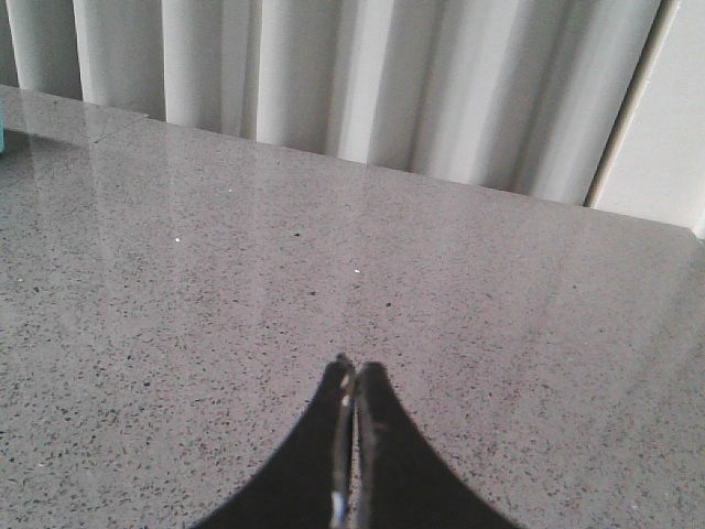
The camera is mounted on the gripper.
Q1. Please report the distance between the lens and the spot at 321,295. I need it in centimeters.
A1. Approx. 41.5 cm.

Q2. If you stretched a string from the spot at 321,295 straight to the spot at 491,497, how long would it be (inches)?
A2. Approx. 7.4 in.

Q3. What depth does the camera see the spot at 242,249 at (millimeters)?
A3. Approx. 457 mm.

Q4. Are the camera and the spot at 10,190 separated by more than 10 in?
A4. Yes.

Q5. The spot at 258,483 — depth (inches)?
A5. Approx. 2.8 in.

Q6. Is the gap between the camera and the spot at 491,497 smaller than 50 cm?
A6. Yes.

